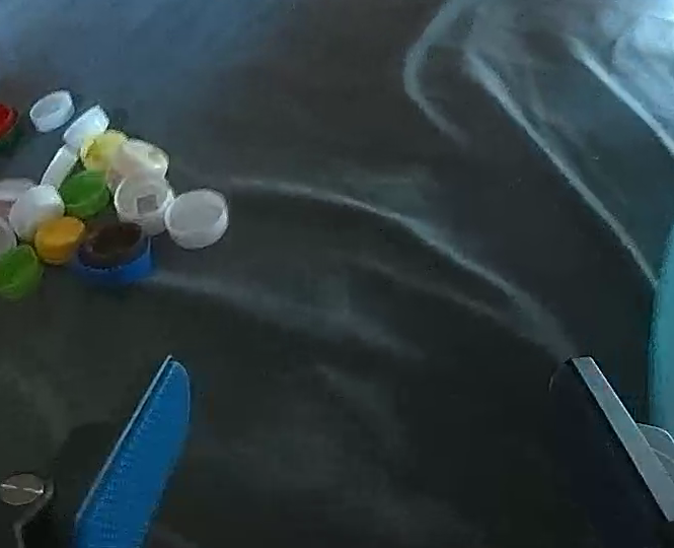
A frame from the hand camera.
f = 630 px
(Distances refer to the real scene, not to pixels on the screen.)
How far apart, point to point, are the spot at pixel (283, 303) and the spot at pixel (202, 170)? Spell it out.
Twelve centimetres.
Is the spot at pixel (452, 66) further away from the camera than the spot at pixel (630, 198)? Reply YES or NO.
YES.
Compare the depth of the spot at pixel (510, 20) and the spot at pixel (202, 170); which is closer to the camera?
The spot at pixel (202, 170).
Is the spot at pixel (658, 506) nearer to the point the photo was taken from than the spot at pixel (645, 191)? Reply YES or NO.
YES.
